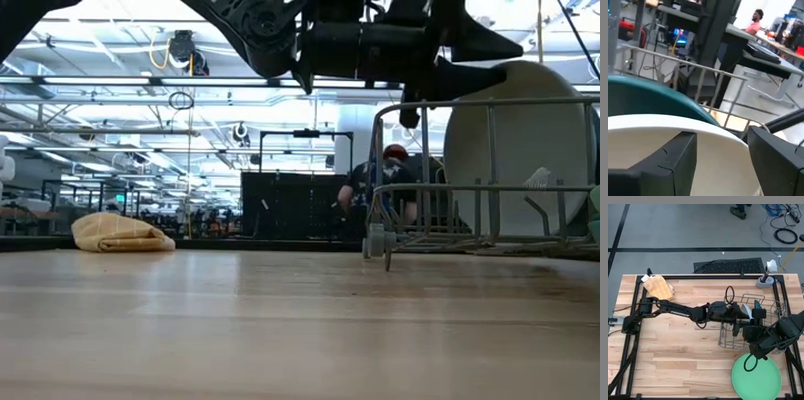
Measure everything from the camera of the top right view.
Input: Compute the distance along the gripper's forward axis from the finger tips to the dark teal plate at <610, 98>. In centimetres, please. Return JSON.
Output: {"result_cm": 4.2}
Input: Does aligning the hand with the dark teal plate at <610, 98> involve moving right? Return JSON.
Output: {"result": false}
